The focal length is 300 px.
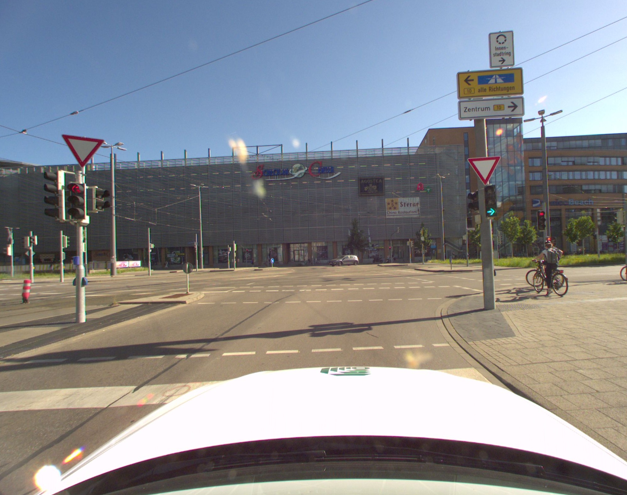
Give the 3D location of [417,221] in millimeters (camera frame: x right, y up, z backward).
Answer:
(21496, 5262, -60415)

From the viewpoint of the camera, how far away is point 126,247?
69720 mm

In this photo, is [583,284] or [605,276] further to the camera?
[605,276]

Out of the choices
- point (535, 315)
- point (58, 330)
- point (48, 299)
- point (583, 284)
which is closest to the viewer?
point (535, 315)

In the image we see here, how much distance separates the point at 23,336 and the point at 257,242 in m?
59.2

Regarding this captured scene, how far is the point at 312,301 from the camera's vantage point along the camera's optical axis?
10033 millimetres

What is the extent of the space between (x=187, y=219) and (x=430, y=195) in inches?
2027

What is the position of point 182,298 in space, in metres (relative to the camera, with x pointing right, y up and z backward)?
(-4.36, -1.70, -10.64)

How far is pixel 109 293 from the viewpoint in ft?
46.6

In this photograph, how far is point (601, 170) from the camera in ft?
204

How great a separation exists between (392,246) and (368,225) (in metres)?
9.73

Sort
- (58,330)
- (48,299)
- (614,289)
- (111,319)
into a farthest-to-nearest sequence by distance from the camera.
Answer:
(48,299), (614,289), (111,319), (58,330)

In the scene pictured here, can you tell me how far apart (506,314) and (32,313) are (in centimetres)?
1261

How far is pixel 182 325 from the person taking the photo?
7.01 meters

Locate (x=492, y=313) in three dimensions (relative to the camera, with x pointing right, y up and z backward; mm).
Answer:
(4325, -1576, -6860)

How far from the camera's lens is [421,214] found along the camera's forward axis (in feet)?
198

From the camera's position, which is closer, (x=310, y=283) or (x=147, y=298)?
(x=147, y=298)

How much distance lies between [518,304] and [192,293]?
11.0 meters

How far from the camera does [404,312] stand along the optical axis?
25.6 feet

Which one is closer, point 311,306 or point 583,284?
point 311,306

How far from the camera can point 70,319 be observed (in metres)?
7.93

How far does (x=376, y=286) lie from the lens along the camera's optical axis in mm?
13746

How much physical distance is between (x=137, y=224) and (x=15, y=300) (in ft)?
205
